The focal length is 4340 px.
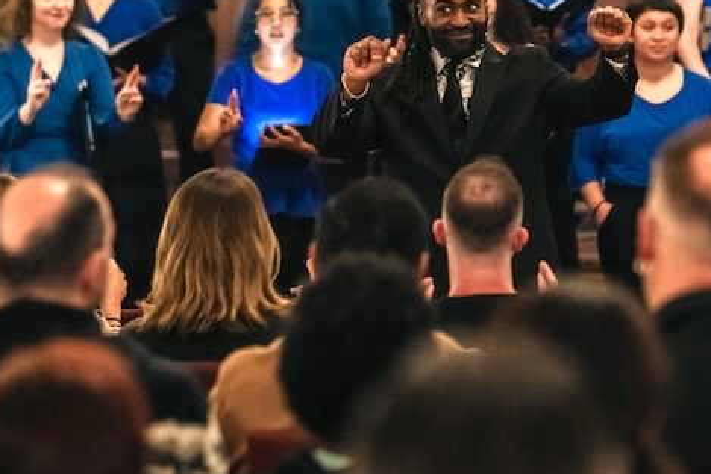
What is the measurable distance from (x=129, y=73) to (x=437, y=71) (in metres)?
2.84

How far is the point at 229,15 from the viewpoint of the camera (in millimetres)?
17745

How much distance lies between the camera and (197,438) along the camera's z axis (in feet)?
17.4

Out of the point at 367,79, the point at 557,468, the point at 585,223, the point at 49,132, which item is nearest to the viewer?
the point at 557,468

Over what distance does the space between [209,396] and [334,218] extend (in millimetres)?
336

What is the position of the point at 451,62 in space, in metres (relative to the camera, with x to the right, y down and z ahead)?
(0.21, -0.39, 9.71)

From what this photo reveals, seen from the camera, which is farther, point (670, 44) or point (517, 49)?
point (670, 44)

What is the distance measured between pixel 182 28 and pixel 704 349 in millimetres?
9381

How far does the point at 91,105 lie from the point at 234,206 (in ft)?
15.1

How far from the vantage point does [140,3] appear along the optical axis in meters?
13.1

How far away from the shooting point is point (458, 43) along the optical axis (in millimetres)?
9615

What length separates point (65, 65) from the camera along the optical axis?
1207cm

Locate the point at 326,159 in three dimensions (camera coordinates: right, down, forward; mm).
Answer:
(-82, -221, 12419)

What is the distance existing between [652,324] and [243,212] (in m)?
3.05

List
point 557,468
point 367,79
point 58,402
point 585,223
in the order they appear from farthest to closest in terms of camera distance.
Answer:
point 585,223
point 367,79
point 58,402
point 557,468

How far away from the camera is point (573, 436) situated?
2588 millimetres

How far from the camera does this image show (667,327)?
4.85m

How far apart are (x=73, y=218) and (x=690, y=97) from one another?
683 centimetres

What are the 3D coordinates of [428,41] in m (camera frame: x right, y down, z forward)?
(0.16, -0.44, 9.81)

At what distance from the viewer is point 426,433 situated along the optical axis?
8.57ft

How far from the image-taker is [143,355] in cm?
533

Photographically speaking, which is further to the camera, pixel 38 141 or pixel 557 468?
pixel 38 141

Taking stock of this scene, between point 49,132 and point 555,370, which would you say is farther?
point 49,132
